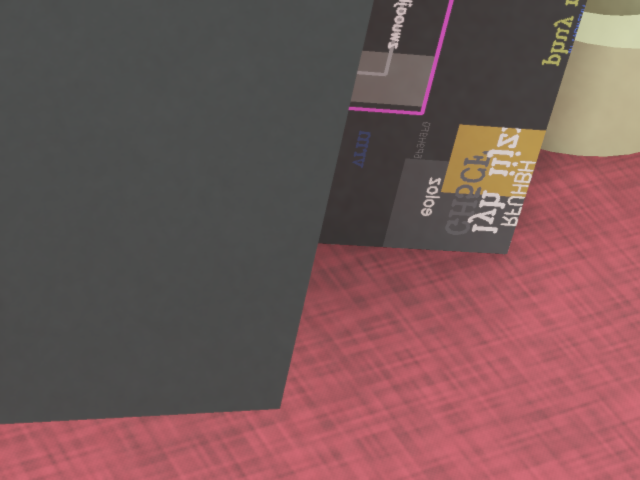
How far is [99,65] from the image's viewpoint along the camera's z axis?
1.229 ft

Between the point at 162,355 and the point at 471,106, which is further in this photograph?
the point at 471,106

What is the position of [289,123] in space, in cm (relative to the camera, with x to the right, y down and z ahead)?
(-0.6, -2.4, 39.6)

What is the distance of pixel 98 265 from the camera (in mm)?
410

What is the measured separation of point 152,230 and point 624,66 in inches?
11.82

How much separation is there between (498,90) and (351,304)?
0.082m

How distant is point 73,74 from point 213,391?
0.101 metres

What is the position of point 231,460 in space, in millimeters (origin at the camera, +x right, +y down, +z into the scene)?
(-25, 63, 548)

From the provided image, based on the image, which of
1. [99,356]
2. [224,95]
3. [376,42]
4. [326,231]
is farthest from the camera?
[326,231]

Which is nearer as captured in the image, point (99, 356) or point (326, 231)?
point (99, 356)

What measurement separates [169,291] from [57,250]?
0.029 m

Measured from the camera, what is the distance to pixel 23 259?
40.4cm

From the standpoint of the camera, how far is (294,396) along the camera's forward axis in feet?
1.876

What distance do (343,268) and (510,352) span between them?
0.201 feet

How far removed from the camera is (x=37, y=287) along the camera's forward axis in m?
0.410

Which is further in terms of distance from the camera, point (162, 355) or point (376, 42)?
point (376, 42)

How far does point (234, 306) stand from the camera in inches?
16.86

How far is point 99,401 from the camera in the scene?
1.438 feet

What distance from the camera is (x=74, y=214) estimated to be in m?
0.399

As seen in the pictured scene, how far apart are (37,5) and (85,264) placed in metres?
0.069

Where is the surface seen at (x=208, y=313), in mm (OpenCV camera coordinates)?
(-25, 16, 428)

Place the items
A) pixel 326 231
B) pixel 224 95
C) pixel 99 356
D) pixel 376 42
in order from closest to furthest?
pixel 224 95 < pixel 99 356 < pixel 376 42 < pixel 326 231

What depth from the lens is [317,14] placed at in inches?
14.92
